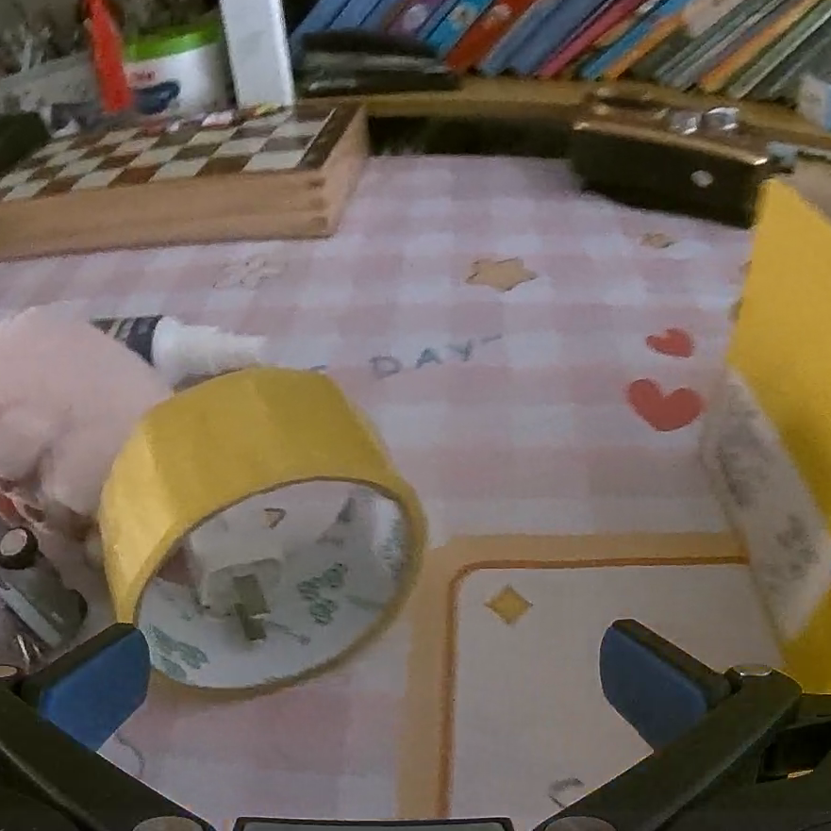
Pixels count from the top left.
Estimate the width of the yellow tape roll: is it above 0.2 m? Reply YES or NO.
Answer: NO.
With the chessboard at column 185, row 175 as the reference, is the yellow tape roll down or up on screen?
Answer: Down.
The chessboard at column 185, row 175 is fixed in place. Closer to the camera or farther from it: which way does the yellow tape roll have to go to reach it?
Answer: Farther.
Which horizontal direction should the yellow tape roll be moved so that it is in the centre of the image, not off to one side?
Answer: Right.
